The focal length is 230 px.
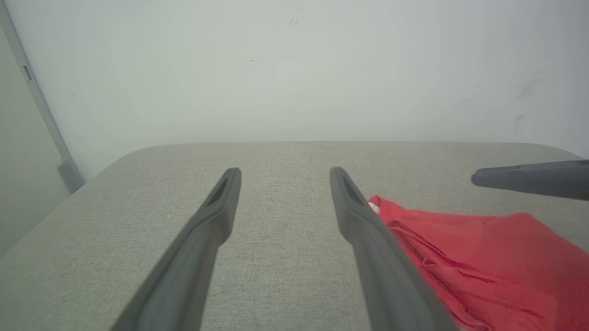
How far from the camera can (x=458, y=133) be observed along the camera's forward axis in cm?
71.8

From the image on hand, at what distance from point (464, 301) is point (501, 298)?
0.027m

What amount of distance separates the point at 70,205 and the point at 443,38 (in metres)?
0.876

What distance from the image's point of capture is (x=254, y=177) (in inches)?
14.57

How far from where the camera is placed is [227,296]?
208 mm

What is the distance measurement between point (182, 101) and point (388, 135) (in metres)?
0.628

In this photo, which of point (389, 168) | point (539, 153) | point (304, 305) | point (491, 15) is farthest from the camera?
point (491, 15)

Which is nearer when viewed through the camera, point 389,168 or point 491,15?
point 389,168

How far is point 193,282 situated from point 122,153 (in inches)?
32.62

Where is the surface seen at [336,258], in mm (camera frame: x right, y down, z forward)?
(46, 109, 242)

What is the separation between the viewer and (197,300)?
0.062 metres

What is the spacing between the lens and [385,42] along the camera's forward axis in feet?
1.927

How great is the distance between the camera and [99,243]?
0.847ft

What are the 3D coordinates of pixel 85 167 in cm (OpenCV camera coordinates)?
(-69.8, 3.5, 73.2)

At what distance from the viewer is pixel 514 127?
715 mm

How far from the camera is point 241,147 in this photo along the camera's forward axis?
1.603 feet

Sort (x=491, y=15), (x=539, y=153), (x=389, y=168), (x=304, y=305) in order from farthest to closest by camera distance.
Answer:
1. (x=491, y=15)
2. (x=539, y=153)
3. (x=389, y=168)
4. (x=304, y=305)

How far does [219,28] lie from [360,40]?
35.9 centimetres

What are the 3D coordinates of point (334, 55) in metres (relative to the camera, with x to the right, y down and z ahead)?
(0.108, -0.271, 0.597)

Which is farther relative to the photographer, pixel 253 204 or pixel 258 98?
pixel 258 98

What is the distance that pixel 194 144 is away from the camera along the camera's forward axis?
0.512m

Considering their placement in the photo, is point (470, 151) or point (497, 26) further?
point (497, 26)

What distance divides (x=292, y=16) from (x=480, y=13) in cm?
48.8
